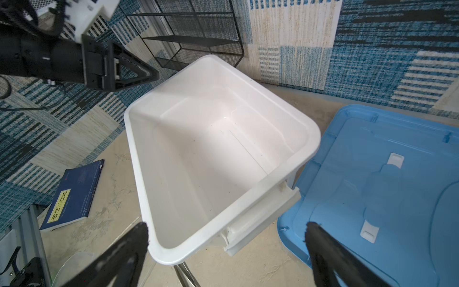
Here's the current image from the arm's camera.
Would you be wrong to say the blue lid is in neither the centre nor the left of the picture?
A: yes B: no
B
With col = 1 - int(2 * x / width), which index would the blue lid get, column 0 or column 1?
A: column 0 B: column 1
A
